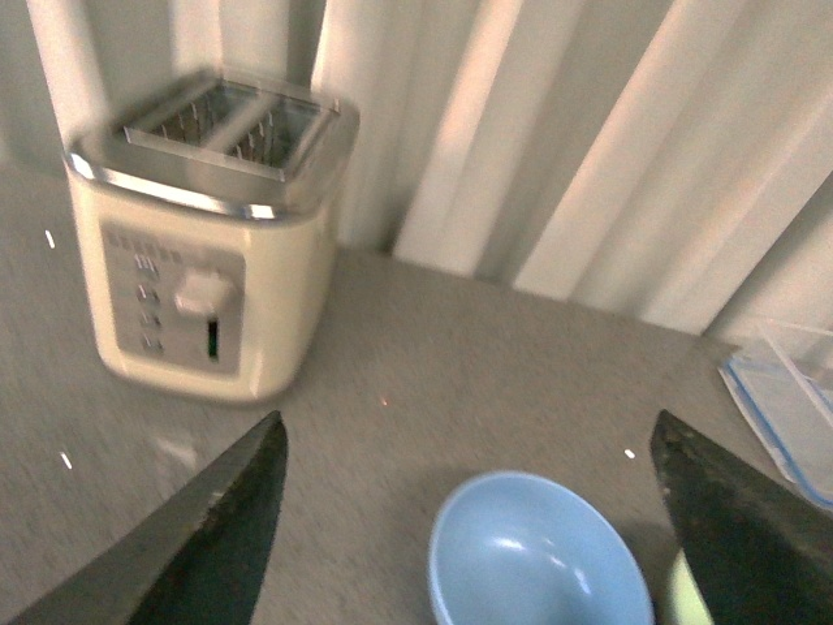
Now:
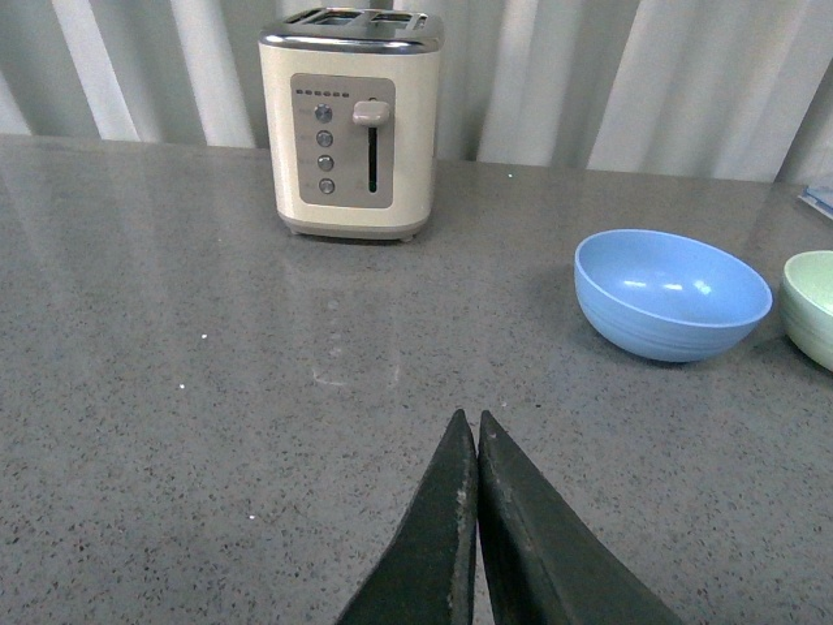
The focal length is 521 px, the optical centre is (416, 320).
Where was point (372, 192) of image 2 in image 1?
[213, 362]
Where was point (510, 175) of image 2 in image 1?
[424, 288]
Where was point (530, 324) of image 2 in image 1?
[370, 590]
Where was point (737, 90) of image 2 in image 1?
[683, 239]
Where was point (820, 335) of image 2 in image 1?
out of view
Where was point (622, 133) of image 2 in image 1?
[556, 259]
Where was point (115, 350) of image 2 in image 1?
out of view
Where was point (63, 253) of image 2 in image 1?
out of view
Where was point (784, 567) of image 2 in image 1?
out of view
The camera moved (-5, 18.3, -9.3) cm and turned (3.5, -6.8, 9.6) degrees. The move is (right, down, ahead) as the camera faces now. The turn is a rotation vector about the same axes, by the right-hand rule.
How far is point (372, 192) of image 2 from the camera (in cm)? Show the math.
Same point in image 1: (213, 362)
Lens distortion: small
Without the rotation = (213, 362) rotated by (-3.5, 6.8, -9.6) degrees = (292, 419)
Disparity in y = 419 − 192 = 227 px
Pixels from centre = 419 − 320 = 99 px
Depth = (focal length × move down − pixels from centre × move ahead) / disparity = (521 × 18.3 − 99 × (-9.3)) / 227 = (9534.3 − (-920.7)) / 227 = 10455 / 227 = 46.1 cm
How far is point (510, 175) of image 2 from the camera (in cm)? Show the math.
Same point in image 1: (424, 288)
Lens distortion: small
Without the rotation = (424, 288) rotated by (-3.5, 6.8, -9.6) degrees = (483, 314)
Disparity in y = 314 − 175 = 139 px
Pixels from centre = 314 − 320 = -6 px
Depth = (focal length × move down − pixels from centre × move ahead) / disparity = (521 × 18.3 − (-6) × (-9.3)) / 139 = (9534.3 − 55.8) / 139 = 9478.5 / 139 = 68.2 cm
